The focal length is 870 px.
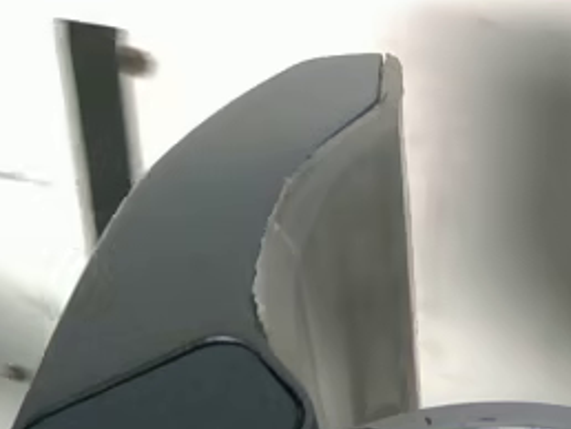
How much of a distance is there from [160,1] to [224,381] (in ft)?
0.58

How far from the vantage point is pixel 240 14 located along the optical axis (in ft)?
0.75

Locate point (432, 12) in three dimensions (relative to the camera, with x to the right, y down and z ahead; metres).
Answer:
(0.037, -0.050, 0.209)

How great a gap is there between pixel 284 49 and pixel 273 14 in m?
0.01

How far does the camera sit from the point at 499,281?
0.24 m

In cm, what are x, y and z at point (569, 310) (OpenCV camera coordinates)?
(8.1, 2.8, 24.2)

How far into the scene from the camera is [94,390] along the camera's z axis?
0.08 meters

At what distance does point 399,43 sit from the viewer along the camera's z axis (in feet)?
0.71

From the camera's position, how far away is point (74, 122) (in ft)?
0.88

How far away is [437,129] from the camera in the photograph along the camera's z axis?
0.23m

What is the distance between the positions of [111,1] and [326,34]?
0.06 m

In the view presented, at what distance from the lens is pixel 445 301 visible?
0.26m

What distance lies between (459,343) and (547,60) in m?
0.10

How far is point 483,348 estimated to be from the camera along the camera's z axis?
260mm

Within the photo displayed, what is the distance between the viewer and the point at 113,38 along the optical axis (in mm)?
246

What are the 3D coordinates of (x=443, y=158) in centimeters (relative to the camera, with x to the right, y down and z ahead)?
(4.3, -1.5, 23.0)
